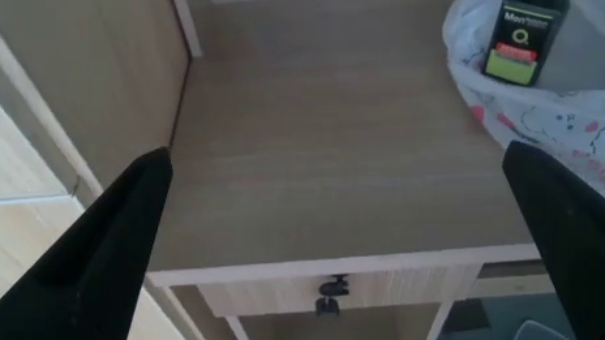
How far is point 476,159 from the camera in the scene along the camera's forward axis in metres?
0.42

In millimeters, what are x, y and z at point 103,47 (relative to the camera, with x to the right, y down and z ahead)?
(-155, -94, 327)

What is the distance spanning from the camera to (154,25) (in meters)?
0.44

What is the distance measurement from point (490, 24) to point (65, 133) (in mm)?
421

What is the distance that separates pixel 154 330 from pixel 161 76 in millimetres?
279

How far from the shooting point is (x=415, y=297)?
1.508 feet

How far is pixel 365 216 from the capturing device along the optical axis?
0.39 m

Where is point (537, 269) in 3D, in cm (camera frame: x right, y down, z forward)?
(23.7, 10.1, 43.1)

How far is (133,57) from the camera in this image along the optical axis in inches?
15.05

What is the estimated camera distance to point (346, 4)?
623mm

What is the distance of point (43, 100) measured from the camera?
0.25 metres

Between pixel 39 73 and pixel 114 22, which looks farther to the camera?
pixel 114 22

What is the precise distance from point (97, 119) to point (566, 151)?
383mm

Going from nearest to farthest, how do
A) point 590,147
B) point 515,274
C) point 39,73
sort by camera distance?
point 39,73 → point 590,147 → point 515,274

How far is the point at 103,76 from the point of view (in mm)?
323

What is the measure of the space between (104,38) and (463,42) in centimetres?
36.1

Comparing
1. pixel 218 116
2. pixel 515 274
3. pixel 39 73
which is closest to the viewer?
pixel 39 73

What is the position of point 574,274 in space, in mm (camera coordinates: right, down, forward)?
(61, 24, 96)

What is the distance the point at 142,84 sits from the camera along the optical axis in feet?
1.31

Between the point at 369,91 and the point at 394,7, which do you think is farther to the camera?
the point at 394,7

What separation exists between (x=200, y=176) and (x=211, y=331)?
239mm

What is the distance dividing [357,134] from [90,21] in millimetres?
269

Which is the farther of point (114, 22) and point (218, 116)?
point (218, 116)
